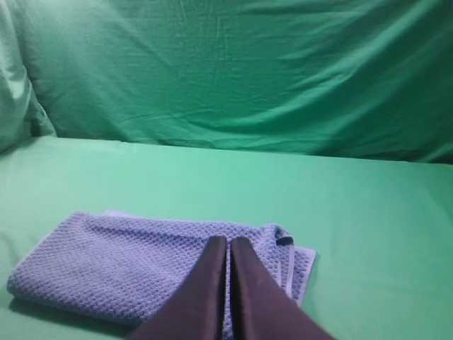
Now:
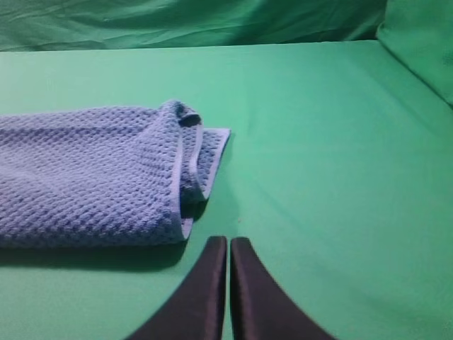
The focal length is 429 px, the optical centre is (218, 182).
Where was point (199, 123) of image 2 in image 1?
[292, 243]
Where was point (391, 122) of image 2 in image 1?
[450, 259]
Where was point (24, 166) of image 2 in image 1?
[167, 266]
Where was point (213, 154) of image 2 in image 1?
[302, 276]
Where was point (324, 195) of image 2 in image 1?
[387, 322]
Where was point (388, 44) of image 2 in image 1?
out of view
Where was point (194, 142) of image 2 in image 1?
[287, 261]
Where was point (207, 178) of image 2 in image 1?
[297, 298]
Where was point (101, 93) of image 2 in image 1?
[214, 198]
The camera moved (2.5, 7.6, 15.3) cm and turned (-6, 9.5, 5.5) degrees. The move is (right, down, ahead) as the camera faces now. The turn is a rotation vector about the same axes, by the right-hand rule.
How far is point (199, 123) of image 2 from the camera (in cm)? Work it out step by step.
Same point in image 1: (292, 243)
Lens distortion: small
With the camera's turn undone = (292, 243) rotated by (6, -9.5, -5.5) degrees = (223, 193)
Disparity in y = 193 - 123 = 70 px
Pixels from centre = 193 - 182 = 11 px
Depth = (focal length × move down - pixels from centre × move ahead) / disparity = (429 × 7.6 - 11 × 15.3) / 70 = (3260.4 - 168.3) / 70 = 3092.1 / 70 = 44.2 cm
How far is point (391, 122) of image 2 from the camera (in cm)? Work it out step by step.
Same point in image 1: (450, 259)
Lens distortion: small
With the camera's turn undone = (450, 259) rotated by (6, -9.5, -5.5) degrees = (367, 192)
Disparity in y = 192 - 122 = 70 px
Pixels from centre = 192 - 182 = 10 px
Depth = (focal length × move down - pixels from centre × move ahead) / disparity = (429 × 7.6 - 10 × 15.3) / 70 = (3260.4 - 153) / 70 = 3107.4 / 70 = 44.4 cm
